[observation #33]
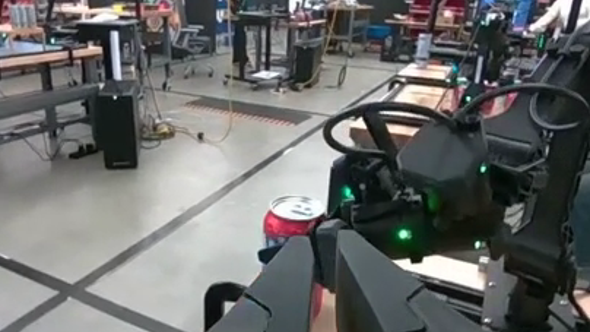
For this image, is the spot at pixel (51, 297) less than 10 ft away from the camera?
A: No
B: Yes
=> B
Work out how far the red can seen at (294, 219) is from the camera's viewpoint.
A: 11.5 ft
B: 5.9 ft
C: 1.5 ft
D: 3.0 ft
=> C
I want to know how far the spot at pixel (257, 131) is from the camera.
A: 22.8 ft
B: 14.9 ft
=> B
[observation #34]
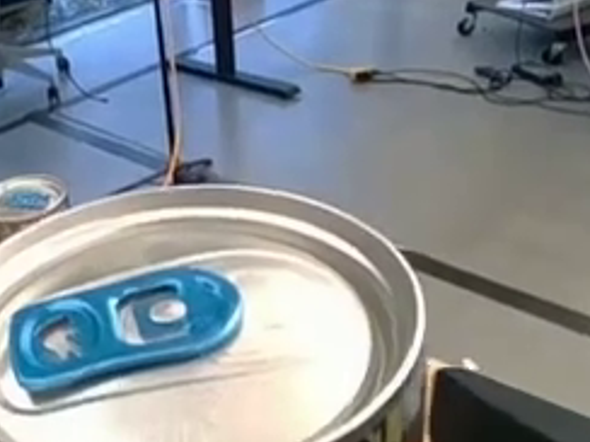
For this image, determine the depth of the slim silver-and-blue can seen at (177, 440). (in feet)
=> 0.2 ft
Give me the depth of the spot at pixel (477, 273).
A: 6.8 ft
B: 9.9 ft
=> A
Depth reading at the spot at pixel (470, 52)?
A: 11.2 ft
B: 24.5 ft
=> A
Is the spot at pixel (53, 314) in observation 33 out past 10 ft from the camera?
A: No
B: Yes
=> A
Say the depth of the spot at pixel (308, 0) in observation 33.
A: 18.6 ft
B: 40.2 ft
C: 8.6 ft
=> A
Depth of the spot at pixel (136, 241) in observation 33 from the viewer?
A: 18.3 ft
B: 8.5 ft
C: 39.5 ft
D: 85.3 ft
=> B
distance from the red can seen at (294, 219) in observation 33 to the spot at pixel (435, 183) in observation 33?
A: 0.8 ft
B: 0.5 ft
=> B
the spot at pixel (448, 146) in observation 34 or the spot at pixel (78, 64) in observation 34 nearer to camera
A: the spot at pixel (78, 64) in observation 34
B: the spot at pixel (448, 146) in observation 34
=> B
